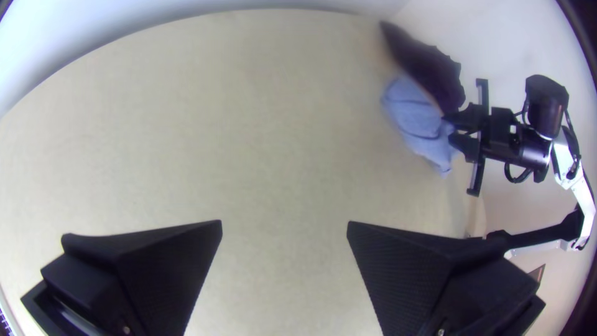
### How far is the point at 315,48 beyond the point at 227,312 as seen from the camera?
5.1 in

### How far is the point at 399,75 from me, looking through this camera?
16.1 in

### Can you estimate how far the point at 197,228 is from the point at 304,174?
7.7 in

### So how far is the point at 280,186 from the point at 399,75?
15.5 in

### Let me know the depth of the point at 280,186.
9.9 in

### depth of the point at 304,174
10.5 in

